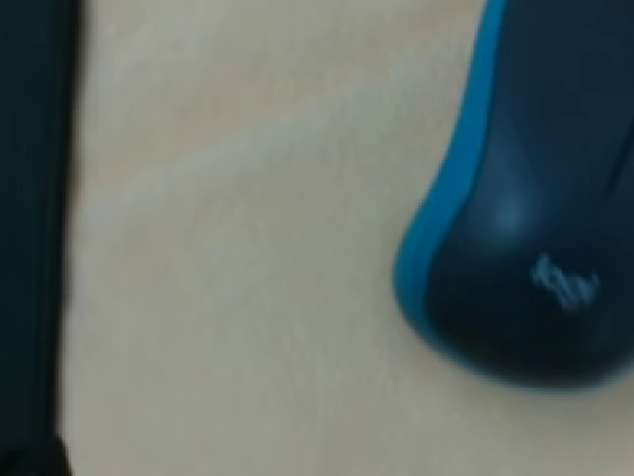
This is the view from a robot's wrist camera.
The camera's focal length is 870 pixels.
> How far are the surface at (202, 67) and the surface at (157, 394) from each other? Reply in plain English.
Roughly 77 mm in a straight line.
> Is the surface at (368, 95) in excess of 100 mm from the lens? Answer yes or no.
Yes
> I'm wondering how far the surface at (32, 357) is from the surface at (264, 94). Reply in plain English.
Around 83 mm, point to point.
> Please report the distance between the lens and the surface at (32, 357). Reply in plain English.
About 208 mm.
